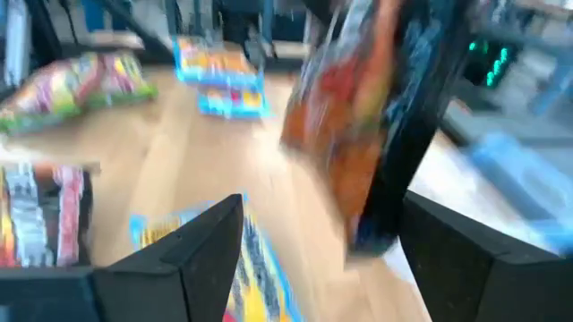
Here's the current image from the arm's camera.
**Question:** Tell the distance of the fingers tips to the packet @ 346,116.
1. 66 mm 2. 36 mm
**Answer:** 2

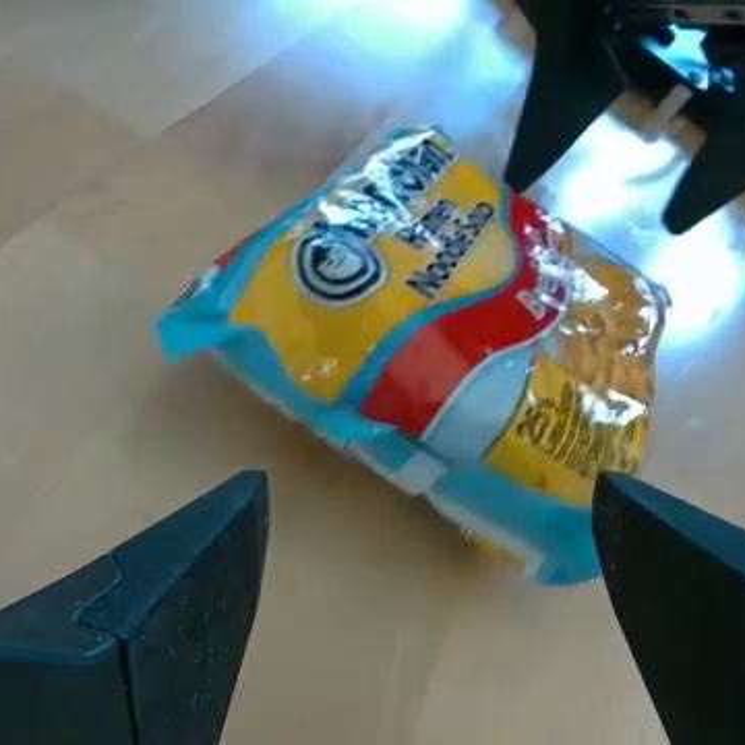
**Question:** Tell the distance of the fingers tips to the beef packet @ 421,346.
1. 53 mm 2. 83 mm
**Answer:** 1

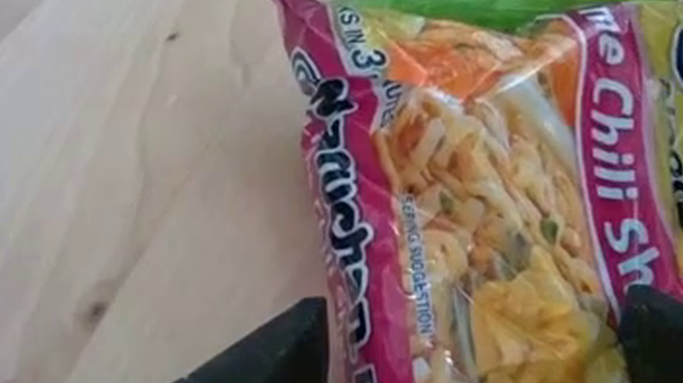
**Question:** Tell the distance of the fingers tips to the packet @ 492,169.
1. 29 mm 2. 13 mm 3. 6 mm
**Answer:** 1

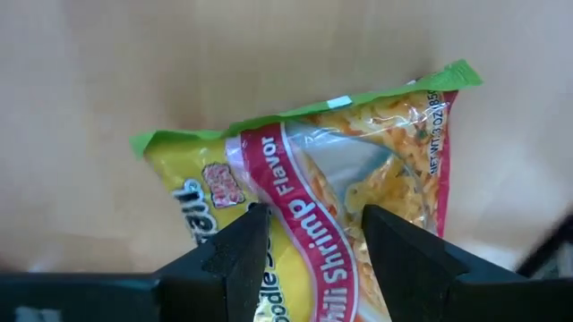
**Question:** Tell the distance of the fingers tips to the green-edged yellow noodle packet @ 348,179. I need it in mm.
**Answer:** 19 mm.

